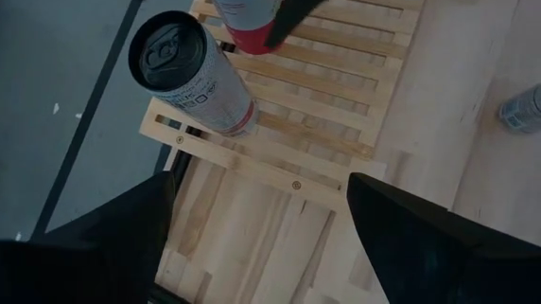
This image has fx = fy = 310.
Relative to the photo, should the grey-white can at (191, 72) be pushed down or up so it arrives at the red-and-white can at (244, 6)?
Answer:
Up.
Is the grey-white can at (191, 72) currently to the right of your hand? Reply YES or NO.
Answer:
NO.
